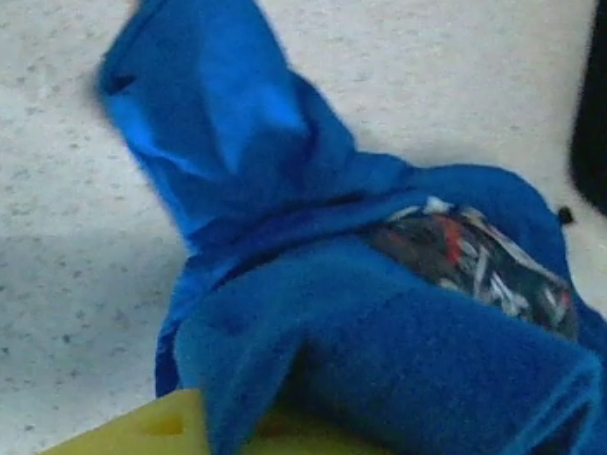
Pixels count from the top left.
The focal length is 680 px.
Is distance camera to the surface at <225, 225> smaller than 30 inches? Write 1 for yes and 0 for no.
1
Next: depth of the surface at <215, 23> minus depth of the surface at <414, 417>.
About 10.1 inches.
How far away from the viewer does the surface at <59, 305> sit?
About 11.3 inches.
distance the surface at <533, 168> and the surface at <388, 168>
About 8.5 inches.
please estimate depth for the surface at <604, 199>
About 24.4 inches.
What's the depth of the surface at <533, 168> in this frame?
About 22.3 inches.
